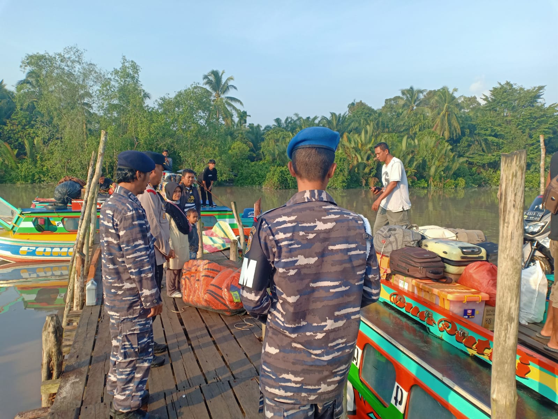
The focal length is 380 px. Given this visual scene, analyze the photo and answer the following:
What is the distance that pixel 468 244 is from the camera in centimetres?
405

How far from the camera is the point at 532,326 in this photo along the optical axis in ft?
11.6

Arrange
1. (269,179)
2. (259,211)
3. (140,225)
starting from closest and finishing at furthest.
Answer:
(140,225) < (259,211) < (269,179)

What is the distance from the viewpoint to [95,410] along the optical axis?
3.13 metres

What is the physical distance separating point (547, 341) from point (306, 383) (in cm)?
264

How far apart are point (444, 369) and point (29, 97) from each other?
42.6 m

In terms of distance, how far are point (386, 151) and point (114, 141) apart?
24.7 m

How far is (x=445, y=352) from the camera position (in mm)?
3244

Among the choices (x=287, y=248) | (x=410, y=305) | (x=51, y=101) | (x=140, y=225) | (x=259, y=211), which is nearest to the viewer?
(x=287, y=248)

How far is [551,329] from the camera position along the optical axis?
10.5 feet

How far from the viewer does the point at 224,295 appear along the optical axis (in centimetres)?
505

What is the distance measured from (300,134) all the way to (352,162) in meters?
34.3

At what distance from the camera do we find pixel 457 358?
314 centimetres

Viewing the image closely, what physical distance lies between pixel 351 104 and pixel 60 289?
1921 inches

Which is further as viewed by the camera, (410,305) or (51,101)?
(51,101)

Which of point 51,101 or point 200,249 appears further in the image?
point 51,101

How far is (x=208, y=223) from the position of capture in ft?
38.9

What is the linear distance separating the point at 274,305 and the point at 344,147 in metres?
34.8

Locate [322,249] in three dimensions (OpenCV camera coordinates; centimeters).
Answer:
(18, 17, 159)

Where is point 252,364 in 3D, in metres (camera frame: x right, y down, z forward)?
(-0.27, 1.60, 3.93)

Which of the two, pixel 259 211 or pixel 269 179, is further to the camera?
pixel 269 179

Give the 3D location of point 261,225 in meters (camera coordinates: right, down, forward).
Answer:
(-0.07, 0.07, 1.60)

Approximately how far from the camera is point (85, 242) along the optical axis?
891 centimetres
